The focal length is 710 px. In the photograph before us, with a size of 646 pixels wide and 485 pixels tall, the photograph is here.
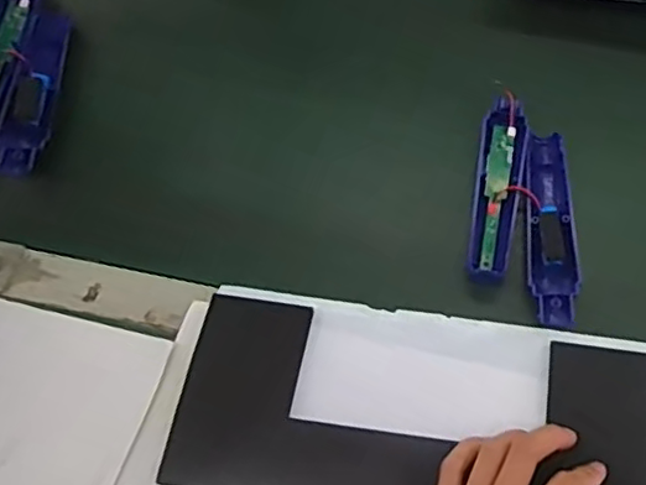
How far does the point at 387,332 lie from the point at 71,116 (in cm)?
33.8

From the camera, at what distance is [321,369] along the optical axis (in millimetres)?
528

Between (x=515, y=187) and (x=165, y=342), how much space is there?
290mm

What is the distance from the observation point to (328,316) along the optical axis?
54.5 cm

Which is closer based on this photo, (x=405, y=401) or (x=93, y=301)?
(x=405, y=401)

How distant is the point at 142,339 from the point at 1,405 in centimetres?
9.3

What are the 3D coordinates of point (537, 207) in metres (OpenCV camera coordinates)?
(0.176, -0.028, 0.557)

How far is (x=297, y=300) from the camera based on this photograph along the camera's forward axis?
21.84 inches

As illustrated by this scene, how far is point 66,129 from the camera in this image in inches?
25.60

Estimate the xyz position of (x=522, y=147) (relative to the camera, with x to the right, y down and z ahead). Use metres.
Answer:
(0.172, -0.081, 0.582)

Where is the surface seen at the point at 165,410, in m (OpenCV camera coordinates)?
(-0.102, 0.112, 0.527)

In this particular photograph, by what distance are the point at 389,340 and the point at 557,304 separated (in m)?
0.130

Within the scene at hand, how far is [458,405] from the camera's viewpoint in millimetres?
510

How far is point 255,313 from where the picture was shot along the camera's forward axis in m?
0.548

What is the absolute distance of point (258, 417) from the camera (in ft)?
1.719

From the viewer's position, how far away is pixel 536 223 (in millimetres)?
553

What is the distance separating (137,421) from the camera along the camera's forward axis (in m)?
0.526

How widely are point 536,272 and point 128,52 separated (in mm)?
426
